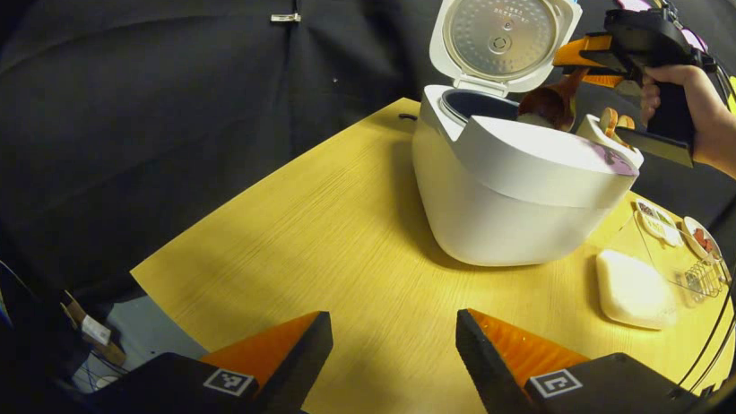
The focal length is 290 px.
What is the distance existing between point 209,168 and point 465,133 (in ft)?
2.425

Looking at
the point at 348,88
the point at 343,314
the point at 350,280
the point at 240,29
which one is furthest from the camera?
the point at 348,88

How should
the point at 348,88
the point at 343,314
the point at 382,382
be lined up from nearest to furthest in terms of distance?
the point at 382,382, the point at 343,314, the point at 348,88

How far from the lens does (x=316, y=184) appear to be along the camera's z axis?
1.387ft

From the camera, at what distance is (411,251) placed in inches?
13.54

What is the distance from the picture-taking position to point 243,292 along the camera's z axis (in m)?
0.267

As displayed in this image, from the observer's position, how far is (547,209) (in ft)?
0.758

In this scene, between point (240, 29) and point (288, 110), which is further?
point (288, 110)

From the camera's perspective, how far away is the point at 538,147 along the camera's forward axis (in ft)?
0.657

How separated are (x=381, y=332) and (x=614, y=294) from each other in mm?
316

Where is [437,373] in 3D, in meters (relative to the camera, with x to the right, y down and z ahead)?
(0.061, 0.181, 0.224)

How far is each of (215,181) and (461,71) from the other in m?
0.738

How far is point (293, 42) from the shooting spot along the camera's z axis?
70.3 centimetres

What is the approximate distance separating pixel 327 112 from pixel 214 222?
0.638 m

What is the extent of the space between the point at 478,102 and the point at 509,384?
44.9 centimetres

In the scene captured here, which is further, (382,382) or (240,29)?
(240,29)

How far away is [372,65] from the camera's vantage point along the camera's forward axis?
729 millimetres

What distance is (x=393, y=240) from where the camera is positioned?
1.164 ft

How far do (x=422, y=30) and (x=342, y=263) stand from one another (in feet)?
2.259

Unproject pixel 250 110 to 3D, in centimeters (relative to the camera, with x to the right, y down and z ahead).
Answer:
(-34.9, -31.2, 74.6)

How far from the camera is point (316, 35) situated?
0.697 metres

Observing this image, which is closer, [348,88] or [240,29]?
[240,29]

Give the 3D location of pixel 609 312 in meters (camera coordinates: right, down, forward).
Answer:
(0.319, 0.173, 0.259)
